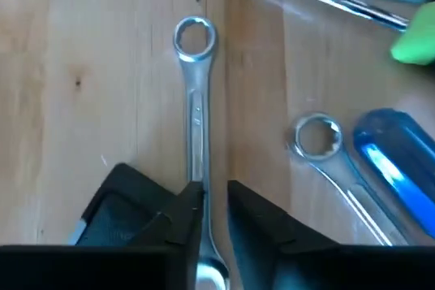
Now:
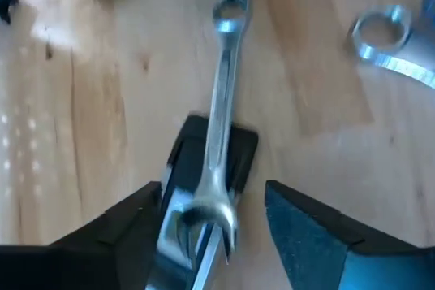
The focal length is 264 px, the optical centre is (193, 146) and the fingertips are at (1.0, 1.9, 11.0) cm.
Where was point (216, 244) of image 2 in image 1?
out of view
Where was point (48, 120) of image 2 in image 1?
out of view
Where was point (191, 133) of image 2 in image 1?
[117, 187]
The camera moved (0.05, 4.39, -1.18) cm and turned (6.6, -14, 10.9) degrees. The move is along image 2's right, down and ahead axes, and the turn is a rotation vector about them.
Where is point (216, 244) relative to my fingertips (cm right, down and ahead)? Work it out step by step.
Match in image 1: out of view, so can't triangulate
Depth by eye ≈ 12.3 cm
Right of the camera = (x - centre x) * depth / focal length = (216 - 193) * 12.3 / 264 = 1.1 cm
Down from the camera = (y - centre y) * depth / focal length = (244 - 146) * 12.3 / 264 = 4.6 cm
From the fingertips = (right, down, depth) - fingertips = (1.1, 4.6, 12.3) - (1.0, 1.9, 11.0) = (0.1, 2.7, 1.3) cm
Between the fingers? no
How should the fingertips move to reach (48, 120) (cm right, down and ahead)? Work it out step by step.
Match in image 1: out of view, so can't triangulate
Depth by eye ≈ 20.4 cm
Right of the camera = (x - centre x) * depth / focal length = (48 - 193) * 20.4 / 264 = -11.2 cm
Down from the camera = (y - centre y) * depth / focal length = (120 - 146) * 20.4 / 264 = -2.0 cm
From the fingertips = (right, down, depth) - fingertips = (-11.2, -2.0, 20.4) - (1.0, 1.9, 11.0) = (-12.2, -3.9, 9.4) cm
Between the fingers? no
